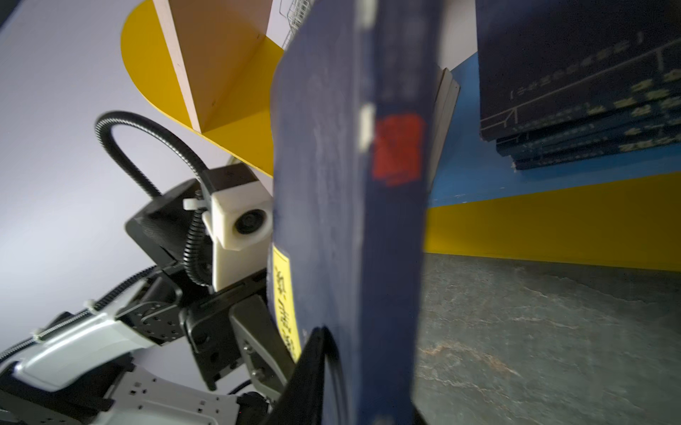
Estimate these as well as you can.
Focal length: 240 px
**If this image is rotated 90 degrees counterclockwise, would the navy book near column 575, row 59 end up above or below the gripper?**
Above.

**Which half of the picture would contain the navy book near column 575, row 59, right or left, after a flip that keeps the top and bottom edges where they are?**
Left.

